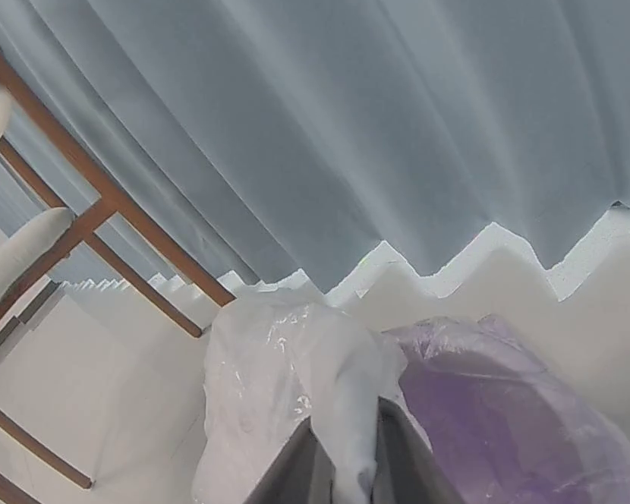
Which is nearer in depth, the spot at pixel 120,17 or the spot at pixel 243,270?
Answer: the spot at pixel 120,17
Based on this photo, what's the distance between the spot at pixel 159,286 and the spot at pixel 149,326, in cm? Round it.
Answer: 17 cm
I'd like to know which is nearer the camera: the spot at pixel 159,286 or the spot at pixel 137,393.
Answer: the spot at pixel 137,393
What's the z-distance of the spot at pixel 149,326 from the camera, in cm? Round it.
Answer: 119 cm
